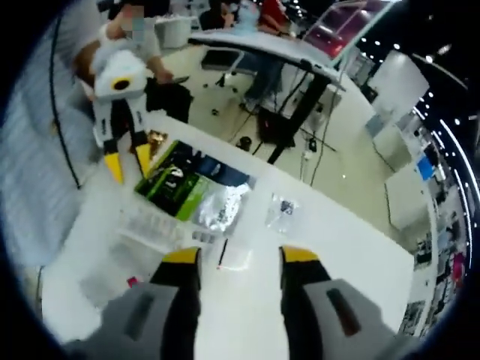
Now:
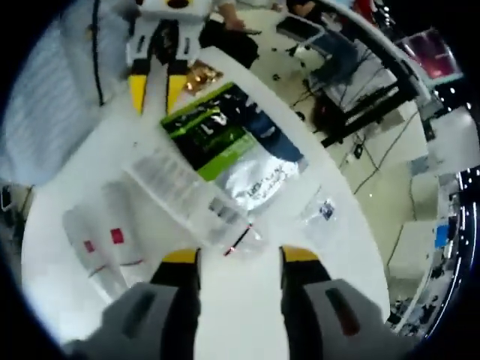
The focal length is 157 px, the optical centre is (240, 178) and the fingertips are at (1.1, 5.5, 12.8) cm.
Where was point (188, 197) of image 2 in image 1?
[175, 237]
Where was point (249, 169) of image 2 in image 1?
[211, 202]
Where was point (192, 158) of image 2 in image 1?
[168, 209]
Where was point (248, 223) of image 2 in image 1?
[225, 239]
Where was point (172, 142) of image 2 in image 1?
[149, 202]
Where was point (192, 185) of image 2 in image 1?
[175, 228]
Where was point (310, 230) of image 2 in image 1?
[279, 227]
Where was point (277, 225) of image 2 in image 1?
[250, 233]
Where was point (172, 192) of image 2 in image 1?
[162, 237]
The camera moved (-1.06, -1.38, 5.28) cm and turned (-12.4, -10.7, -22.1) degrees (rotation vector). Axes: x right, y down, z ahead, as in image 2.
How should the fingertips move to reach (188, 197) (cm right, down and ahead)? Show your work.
In image 1: (175, 237)
Lens distortion: too large to triangulate
Estimated depth ≈ 13.5 cm
Right of the camera ≈ -4.7 cm
Down from the camera ≈ 1.7 cm
Offset = (right, down, depth) - fingertips = (-4.7, 1.7, 13.5) - (1.1, 5.5, 12.8) = (-5.8, -3.8, 0.7) cm
Would the fingertips close on that exact spot? no
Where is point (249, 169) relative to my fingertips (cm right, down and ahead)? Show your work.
In image 1: (211, 202)
Lens distortion: small
With the camera's turn undone = (211, 202) rotated by (12.4, 10.7, 22.1) degrees = (240, 162)
Parallax in x = 240 - 249 = -9 px, too small to triangulate
Estimated depth ≈ 17.7 cm
Right of the camera = (x - centre x) × depth / focal length = (249 - 240) × 17.7 / 157 = 1.0 cm
Down from the camera = (y - centre y) × depth / focal length = (169 - 178) × 17.7 / 157 = -1.0 cm
Offset = (right, down, depth) - fingertips = (1.0, -1.0, 17.7) - (1.1, 5.5, 12.8) = (-0.1, -6.5, 4.9) cm
Would the fingertips close on that exact spot? no
